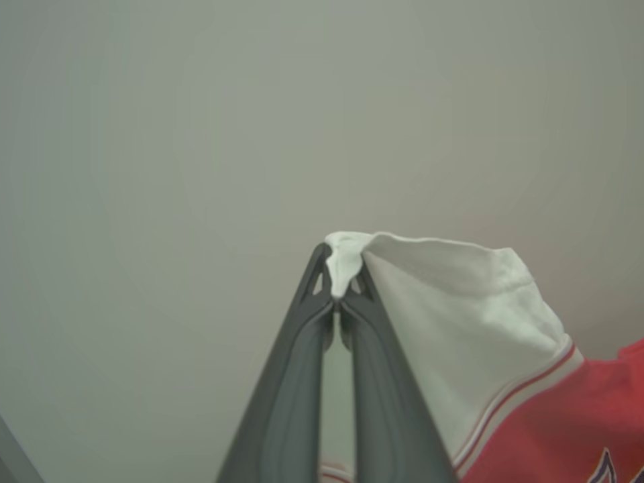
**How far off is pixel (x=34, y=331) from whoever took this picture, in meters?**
0.295m

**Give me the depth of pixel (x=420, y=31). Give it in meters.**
0.310m

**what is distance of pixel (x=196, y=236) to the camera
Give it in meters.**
0.308m

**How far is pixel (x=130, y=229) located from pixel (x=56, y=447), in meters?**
0.228m

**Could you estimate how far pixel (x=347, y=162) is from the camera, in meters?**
0.328m

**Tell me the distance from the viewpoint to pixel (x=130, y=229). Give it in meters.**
0.297m

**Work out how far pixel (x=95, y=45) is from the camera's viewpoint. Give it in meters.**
0.272m

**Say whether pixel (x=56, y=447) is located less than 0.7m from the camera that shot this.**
Yes

